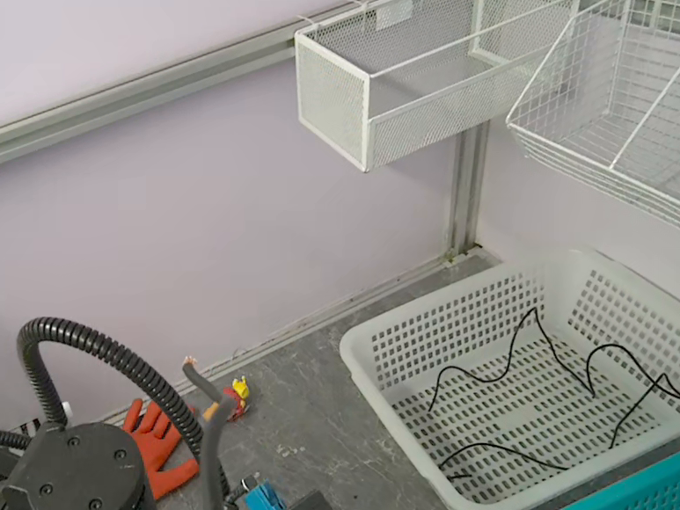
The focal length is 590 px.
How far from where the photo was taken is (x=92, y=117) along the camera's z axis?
60.1 centimetres

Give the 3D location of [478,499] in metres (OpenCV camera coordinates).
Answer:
(0.144, 0.251, 0.668)

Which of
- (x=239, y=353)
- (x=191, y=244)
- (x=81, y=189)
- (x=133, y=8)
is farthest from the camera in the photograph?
(x=239, y=353)

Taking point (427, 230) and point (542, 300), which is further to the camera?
point (427, 230)

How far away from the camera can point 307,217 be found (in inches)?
34.04

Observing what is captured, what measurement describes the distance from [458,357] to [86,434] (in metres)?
0.598

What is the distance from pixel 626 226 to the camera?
2.659 ft

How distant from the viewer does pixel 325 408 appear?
2.544 feet

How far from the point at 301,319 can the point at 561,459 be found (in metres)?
0.409

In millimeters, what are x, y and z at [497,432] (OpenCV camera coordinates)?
(176, 198, 735)

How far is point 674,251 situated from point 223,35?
0.556 metres

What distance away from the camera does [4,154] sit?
1.845 feet

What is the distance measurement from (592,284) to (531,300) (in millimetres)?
68

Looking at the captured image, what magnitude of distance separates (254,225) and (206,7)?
0.888ft

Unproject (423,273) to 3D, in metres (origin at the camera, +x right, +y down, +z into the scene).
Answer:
(0.126, 0.033, 1.035)

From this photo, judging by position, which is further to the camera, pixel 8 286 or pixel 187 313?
pixel 187 313

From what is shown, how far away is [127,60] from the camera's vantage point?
0.625m

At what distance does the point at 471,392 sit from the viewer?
77.9 cm

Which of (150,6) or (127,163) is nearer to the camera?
(150,6)

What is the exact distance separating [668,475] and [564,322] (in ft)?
0.951

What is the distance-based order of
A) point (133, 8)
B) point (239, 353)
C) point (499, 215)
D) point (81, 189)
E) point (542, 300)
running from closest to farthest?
point (133, 8) < point (81, 189) < point (542, 300) < point (239, 353) < point (499, 215)

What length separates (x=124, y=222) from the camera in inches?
27.47

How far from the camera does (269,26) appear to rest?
705 millimetres
